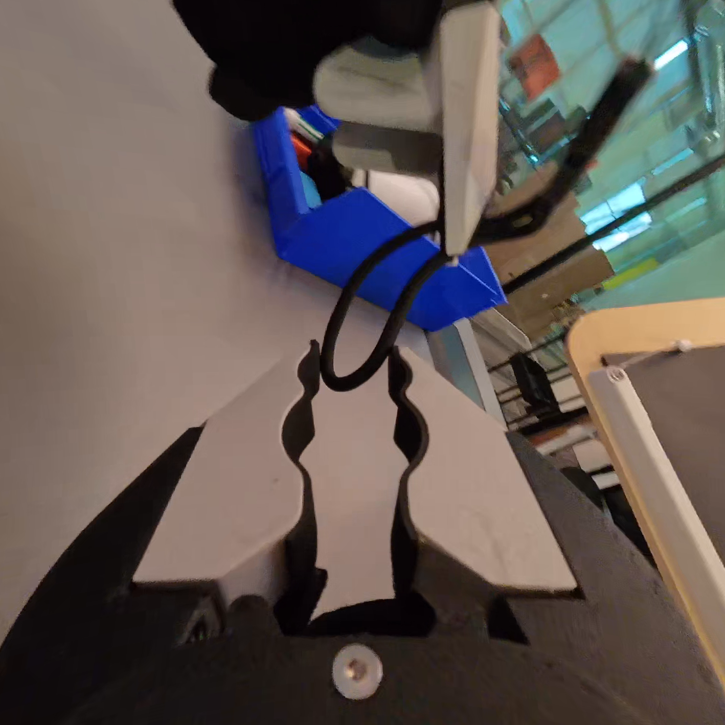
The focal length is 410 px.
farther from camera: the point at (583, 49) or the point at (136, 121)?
The point at (583, 49).
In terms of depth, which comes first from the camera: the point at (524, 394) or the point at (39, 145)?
The point at (39, 145).
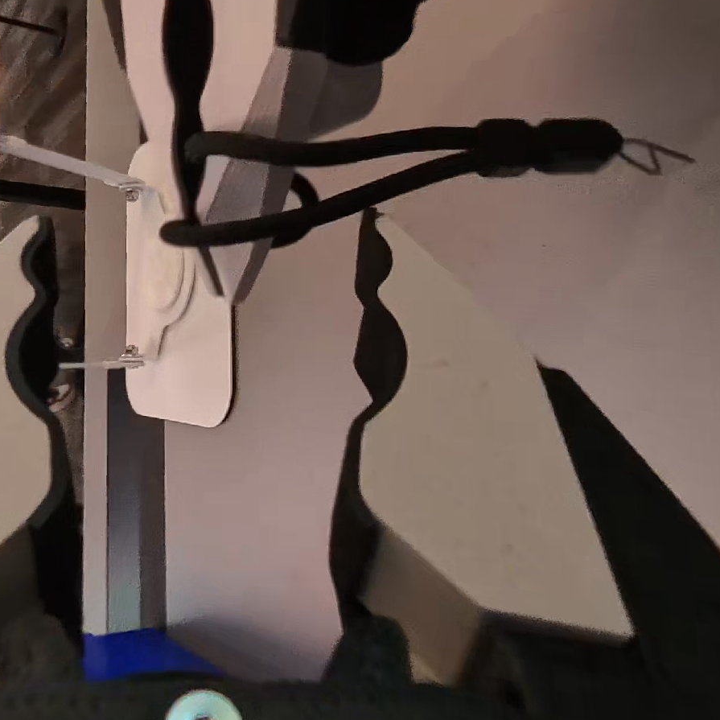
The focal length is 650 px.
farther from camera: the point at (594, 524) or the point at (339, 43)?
The point at (339, 43).
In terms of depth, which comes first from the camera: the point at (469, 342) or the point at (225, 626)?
The point at (469, 342).
